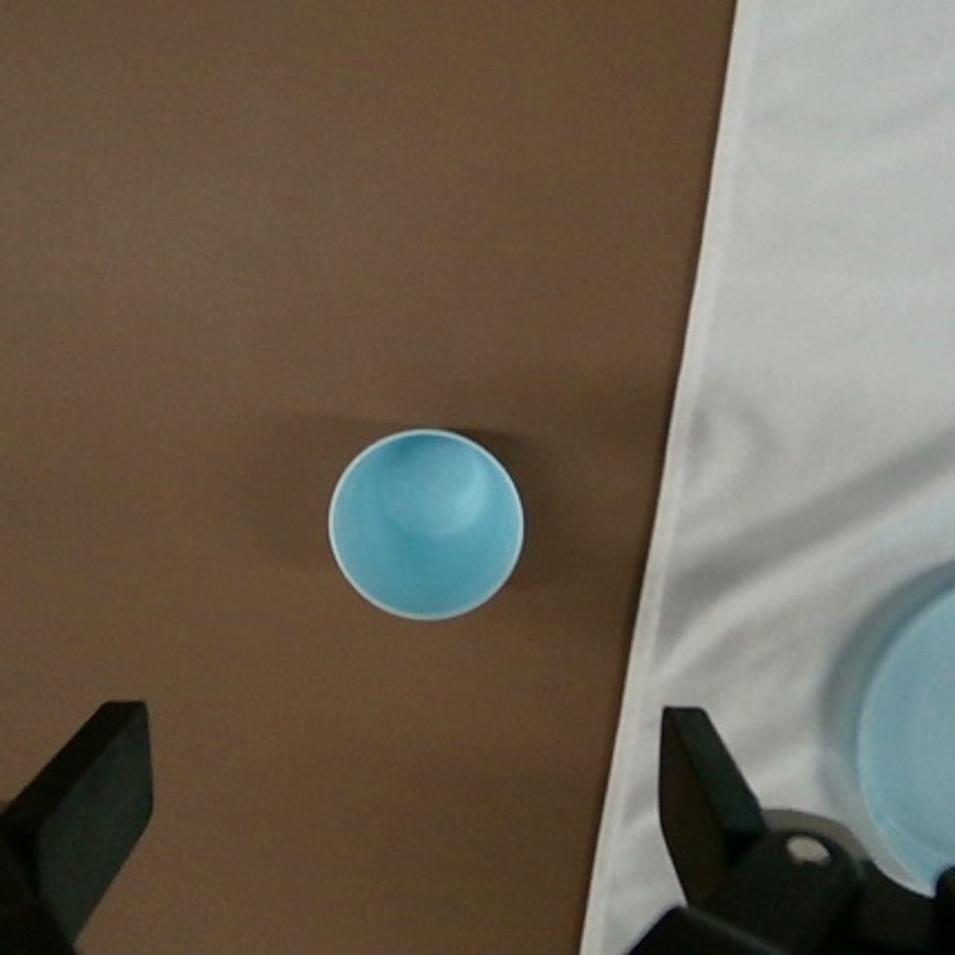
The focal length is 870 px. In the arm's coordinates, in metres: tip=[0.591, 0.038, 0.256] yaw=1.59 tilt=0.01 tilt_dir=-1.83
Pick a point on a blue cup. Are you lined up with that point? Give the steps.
Blue cup: at (423, 517)
Going straight down, the gripper lands at: (444, 510)
Gap right in the image ≈ -0.010 m
Gap up in the image ≈ -0.004 m
Image right, in the arm's axes = (cos(yaw), sin(yaw)) = (cos(1.59), sin(1.59)) = (-0.019, 1.000)
Image up, in the arm's axes = (-sin(yaw), cos(yaw)) = (-1.000, -0.019)
Move = gap right × image right + gap up × image up = -0.010 × (-0.019, 1.000) + (-0.004) × (-1.000, -0.019) = (0.004, -0.010) m
Goal = tip + move = (0.591, 0.038) + (0.004, -0.010) = (0.595, 0.028) m
Distance to move = √(0.004² + (-0.010)²) = 0.011 m
Lined up (within 0.02 m)? 0.011 < 0.02, so yes
